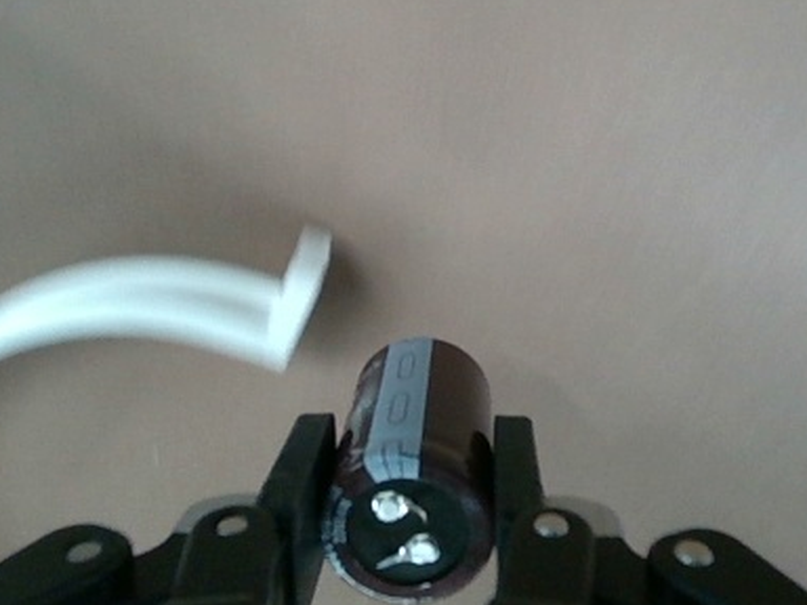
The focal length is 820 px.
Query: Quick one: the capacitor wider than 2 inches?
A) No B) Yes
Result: A) No
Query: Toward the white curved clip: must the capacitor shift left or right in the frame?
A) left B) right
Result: A) left
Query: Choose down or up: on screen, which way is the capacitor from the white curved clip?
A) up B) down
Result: B) down
